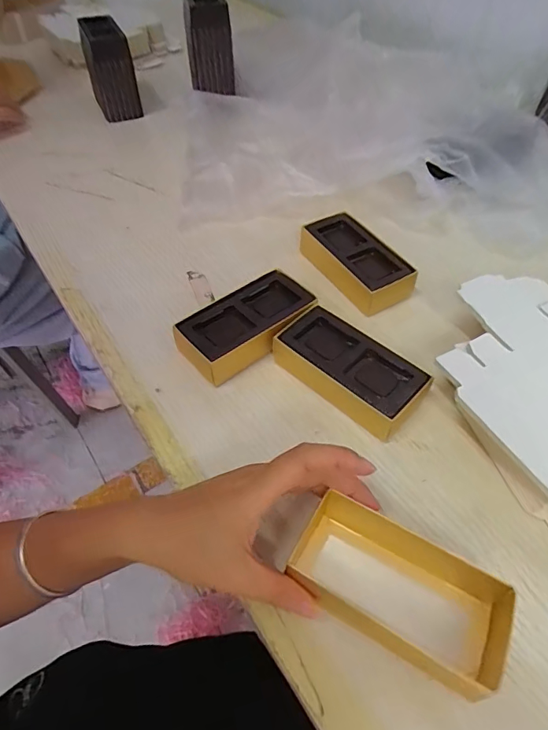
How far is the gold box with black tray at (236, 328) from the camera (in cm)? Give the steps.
Opposite edges: (187, 360), (304, 288)
Actual size ≈ 11.8 cm
Size in pixels = √((304 - 187)² + (360 - 288)²) = 137 px
Focal length ≈ 450 px
Depth = focal length × actual size / size in pixels = 450 × 11.8 / 137 = 38.8 cm
